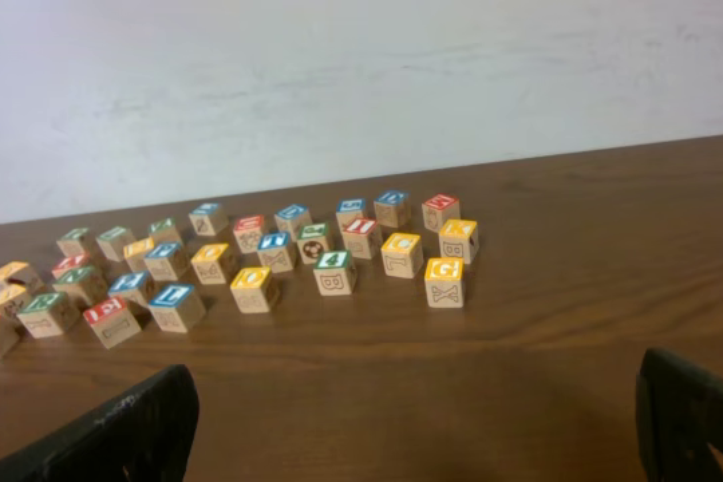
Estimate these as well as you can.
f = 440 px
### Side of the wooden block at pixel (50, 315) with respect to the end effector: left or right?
Measured against the claw, the wooden block at pixel (50, 315) lies left.

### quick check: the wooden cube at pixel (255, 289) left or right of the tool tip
Horizontally, the wooden cube at pixel (255, 289) is offset from the gripper to the left.

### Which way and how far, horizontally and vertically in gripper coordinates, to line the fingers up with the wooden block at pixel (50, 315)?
The alignment correction needed for the wooden block at pixel (50, 315) in the gripper frame is 33.1 centimeters to the left and 15.8 centimeters down.

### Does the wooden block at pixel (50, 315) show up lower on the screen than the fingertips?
No.

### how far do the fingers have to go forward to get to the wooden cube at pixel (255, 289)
Looking down the gripper's axis, the fingertips are behind the wooden cube at pixel (255, 289) by 25.5 centimeters.

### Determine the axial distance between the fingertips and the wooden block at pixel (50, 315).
Depth-wise, along the approach, the wooden block at pixel (50, 315) lies in front of the fingers by 25.8 centimeters.

